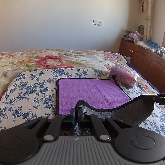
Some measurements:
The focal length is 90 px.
### camera to the pink tissue pack located at x=124, y=78 longer than camera to the purple towel located at x=91, y=91? (Y/N)
Y

### Looking at this photo, would you say pixel x=42, y=52 is nearer to the camera than pixel x=31, y=30? (Y/N)
Y

### between pixel x=56, y=11 and the floral quilt located at x=46, y=60 which is further from camera
pixel x=56, y=11

### What's the distance from my viewpoint to pixel x=49, y=93? I need it in inches. Round it.
12

### Pixel x=82, y=13 is less than 20 in from camera, true? (Y/N)
N

### depth of pixel x=31, y=101
I need it in inches. Round it.
10

